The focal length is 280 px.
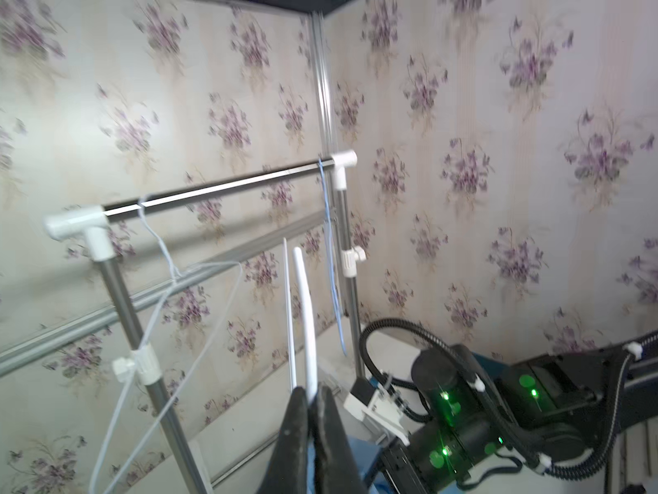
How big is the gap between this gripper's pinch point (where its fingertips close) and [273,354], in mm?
864

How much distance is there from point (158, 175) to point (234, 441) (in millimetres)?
614

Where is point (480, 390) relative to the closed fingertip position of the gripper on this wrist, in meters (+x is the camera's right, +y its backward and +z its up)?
(0.158, -0.198, -0.088)

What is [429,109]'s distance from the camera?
2.357 feet

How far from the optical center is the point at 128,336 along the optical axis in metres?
0.339

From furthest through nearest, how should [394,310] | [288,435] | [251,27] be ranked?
[394,310] > [251,27] > [288,435]

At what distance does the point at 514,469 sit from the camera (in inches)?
12.23

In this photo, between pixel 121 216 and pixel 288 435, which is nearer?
pixel 288 435

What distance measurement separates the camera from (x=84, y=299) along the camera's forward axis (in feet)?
1.717

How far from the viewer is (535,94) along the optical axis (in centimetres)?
57.9

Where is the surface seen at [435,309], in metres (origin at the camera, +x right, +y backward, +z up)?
(0.329, -0.892, -0.183)

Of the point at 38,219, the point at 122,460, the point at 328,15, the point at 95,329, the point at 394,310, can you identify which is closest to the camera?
the point at 38,219

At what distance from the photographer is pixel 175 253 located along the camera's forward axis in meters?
0.646

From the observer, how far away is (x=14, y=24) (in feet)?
1.368

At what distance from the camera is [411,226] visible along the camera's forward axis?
854 millimetres

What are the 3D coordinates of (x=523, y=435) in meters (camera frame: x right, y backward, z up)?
(0.194, -0.292, -0.177)

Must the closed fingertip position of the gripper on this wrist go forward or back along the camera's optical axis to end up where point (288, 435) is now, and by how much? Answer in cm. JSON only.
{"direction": "back", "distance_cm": 2.5}

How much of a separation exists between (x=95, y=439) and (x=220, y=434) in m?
0.261

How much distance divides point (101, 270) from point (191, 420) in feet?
1.883

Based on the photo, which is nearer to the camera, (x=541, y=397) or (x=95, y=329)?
(x=541, y=397)

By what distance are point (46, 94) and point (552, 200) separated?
0.993m

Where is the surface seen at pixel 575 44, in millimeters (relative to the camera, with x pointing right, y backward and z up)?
(443, -524, 344)

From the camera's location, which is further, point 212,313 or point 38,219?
point 212,313

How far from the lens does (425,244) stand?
2.762 feet

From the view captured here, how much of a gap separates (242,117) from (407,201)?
0.519 metres

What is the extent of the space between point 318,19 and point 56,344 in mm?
989

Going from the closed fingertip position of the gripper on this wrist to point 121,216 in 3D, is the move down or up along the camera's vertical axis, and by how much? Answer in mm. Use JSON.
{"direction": "up", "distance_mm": 82}
